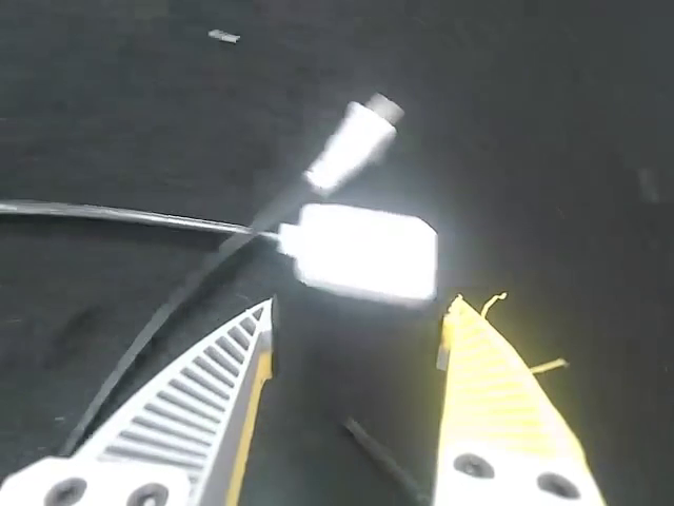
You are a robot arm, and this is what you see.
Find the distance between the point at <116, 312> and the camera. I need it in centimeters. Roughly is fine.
17
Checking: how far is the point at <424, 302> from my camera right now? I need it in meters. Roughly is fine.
0.20
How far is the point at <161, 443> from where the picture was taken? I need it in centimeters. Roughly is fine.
8
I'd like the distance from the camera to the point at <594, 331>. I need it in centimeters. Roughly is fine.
22
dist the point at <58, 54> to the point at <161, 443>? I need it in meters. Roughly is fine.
0.18
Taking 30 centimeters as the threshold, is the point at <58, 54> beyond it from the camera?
no
